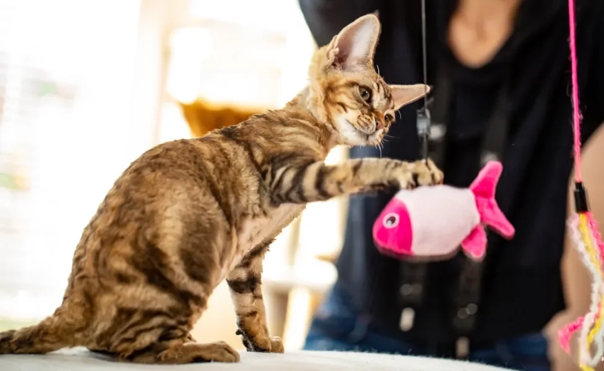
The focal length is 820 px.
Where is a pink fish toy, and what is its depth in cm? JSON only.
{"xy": [442, 219], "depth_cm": 68.5}
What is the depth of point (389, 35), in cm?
95.1
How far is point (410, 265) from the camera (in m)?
0.973
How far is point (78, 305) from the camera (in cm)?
60.3
